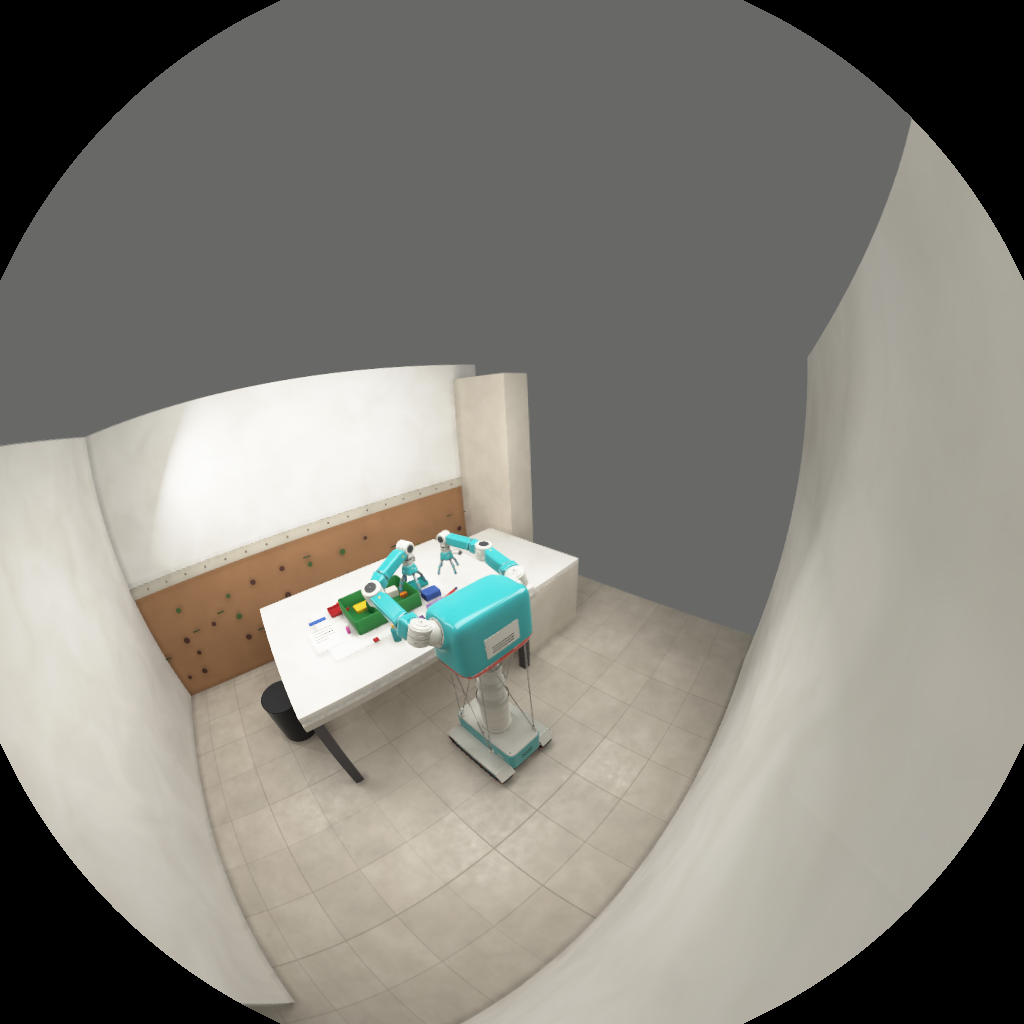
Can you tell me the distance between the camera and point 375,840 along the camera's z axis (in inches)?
41.80

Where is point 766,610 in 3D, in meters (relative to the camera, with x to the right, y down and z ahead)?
(1.705, 0.660, 1.754)

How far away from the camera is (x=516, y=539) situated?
10.167 feet

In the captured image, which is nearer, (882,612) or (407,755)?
(882,612)

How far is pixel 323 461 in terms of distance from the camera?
241.6 centimetres

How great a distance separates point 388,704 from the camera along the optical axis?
6.633 ft

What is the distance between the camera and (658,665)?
7.359ft

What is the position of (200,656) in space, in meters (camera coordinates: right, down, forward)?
(-2.574, 1.194, 1.766)

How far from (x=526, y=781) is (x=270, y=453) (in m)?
2.790

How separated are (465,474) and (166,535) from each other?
9.284 ft

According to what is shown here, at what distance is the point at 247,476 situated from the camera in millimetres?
1972

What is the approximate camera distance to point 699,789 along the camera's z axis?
96.0 cm

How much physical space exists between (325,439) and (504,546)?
1778mm

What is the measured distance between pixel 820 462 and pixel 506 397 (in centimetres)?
237.0

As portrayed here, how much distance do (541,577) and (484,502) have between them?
116.5cm

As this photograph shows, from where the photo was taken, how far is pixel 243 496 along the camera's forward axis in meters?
1.974

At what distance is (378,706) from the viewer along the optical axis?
1996 millimetres

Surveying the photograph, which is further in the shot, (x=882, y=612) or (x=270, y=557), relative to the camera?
(x=270, y=557)

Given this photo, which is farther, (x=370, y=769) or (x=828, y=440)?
(x=370, y=769)

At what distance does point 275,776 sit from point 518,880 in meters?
1.571

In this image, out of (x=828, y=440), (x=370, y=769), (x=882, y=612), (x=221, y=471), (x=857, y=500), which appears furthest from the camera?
(x=221, y=471)

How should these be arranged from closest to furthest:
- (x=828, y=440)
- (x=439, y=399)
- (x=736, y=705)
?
(x=828, y=440), (x=736, y=705), (x=439, y=399)

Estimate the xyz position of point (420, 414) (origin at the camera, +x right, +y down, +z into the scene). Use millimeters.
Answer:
(-851, -907, 2984)
